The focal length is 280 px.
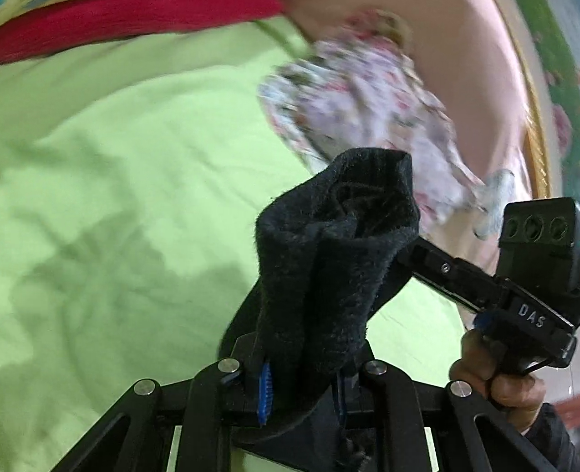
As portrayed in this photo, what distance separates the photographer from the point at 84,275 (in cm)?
14.3

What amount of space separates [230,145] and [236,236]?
3.85 inches

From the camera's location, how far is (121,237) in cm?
17.1

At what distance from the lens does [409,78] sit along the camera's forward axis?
38.1 cm

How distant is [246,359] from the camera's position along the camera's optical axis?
0.286ft

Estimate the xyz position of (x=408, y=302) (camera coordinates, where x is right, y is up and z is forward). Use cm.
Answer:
(26.0, -14.5, 56.7)

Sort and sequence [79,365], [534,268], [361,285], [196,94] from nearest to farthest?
[361,285] → [79,365] → [534,268] → [196,94]

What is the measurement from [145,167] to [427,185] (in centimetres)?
43.5

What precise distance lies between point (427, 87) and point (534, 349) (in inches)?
17.56

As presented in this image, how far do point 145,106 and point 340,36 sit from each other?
14.11 inches

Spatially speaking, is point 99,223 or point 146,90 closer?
point 99,223

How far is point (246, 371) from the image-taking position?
8.1cm

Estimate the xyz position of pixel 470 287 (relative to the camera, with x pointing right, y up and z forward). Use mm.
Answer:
(91, -26, 120)

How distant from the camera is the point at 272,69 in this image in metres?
0.360

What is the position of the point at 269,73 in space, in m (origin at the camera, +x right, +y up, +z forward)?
(-0.032, 0.233, 0.355)

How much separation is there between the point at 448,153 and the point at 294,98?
0.289 m

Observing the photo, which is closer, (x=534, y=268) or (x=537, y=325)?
(x=537, y=325)

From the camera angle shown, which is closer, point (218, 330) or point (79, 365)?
point (79, 365)

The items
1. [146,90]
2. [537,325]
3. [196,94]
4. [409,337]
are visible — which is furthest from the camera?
[409,337]

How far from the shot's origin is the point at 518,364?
131mm

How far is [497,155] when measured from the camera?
441 mm

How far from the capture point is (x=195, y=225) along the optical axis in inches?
8.88

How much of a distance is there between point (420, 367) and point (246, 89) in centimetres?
64.3
